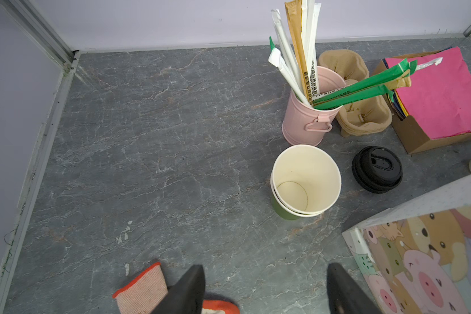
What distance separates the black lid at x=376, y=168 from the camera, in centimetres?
Around 35.8 cm.
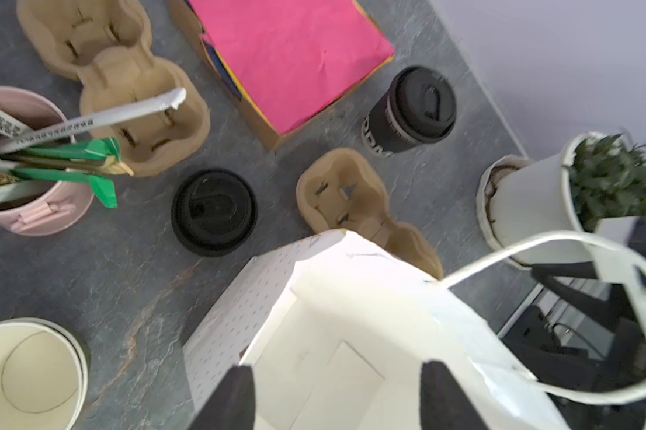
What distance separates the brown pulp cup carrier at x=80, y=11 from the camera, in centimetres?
Around 42.1 cm.
